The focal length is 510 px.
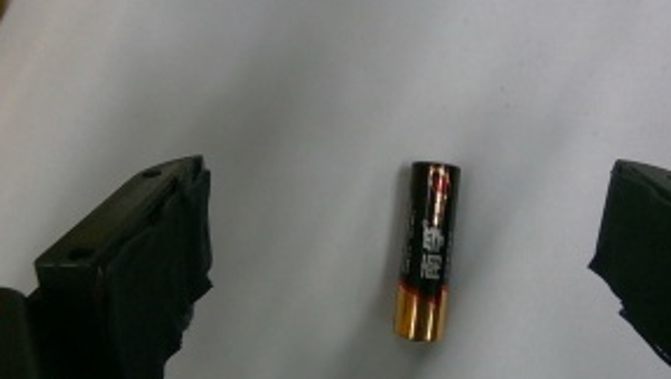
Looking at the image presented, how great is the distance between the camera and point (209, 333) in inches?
6.24

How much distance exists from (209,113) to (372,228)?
0.062 m

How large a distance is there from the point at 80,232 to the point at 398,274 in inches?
3.56

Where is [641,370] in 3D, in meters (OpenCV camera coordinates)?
(0.088, 0.052, 0.144)

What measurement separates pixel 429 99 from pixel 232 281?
8.2 centimetres

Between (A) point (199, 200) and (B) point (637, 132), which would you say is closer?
(A) point (199, 200)

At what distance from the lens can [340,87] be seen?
6.14 inches

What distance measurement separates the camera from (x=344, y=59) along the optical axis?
0.512 feet

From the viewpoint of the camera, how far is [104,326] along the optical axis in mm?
68

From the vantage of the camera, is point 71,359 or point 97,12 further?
point 97,12

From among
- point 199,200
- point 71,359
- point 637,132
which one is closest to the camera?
point 71,359

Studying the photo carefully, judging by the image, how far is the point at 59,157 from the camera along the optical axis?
16.6 centimetres

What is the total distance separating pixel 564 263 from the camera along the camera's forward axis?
5.78 inches

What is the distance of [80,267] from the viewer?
0.065 meters

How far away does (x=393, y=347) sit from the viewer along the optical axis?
5.98 inches

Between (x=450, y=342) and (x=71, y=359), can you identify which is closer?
(x=71, y=359)

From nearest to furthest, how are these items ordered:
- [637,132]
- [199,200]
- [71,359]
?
[71,359] < [199,200] < [637,132]

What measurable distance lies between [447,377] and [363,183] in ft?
0.205

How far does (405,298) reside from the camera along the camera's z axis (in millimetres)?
140

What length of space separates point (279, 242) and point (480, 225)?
6.1 cm

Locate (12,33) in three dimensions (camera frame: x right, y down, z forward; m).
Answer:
(-0.106, -0.051, 0.168)

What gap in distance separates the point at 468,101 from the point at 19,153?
5.66 inches

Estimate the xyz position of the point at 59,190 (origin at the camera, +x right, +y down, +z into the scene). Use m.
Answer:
(-0.088, 0.000, 0.165)
